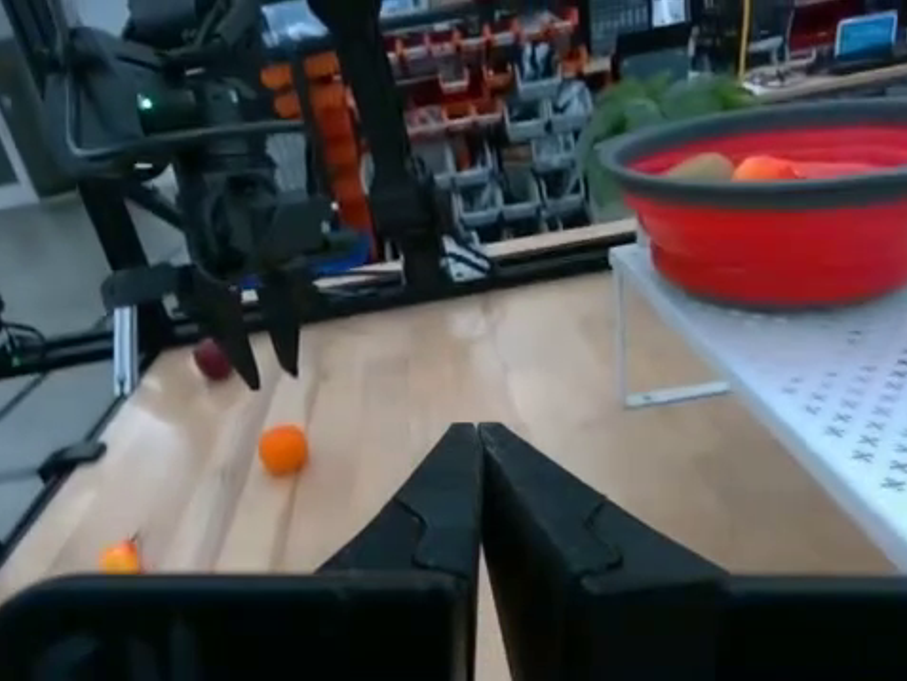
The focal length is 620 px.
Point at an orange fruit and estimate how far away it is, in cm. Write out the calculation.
Location: (282, 442)
Edge pixels: (283, 425), (283, 474)
Apparent size = 474 - 425 = 49 px
Real size ≈ 4.1 cm
Distance = focal length · real size / apparent size = 620 · 4.1 / 49 = 51.9 cm
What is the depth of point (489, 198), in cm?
240.0
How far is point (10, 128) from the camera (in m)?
5.078
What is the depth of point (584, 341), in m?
0.627
